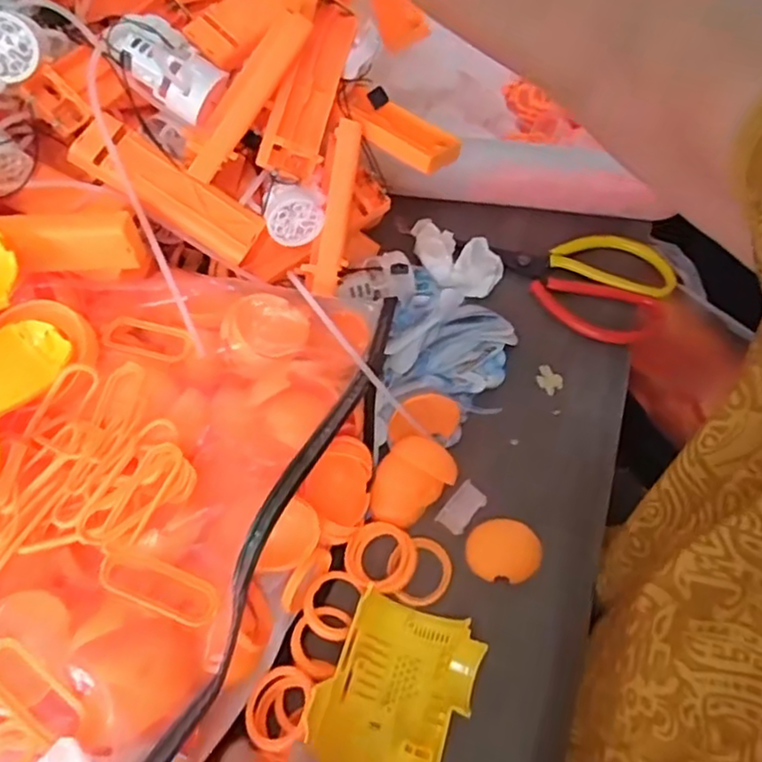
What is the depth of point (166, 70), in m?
0.371
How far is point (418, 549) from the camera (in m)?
0.363
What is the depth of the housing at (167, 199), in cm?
39.1
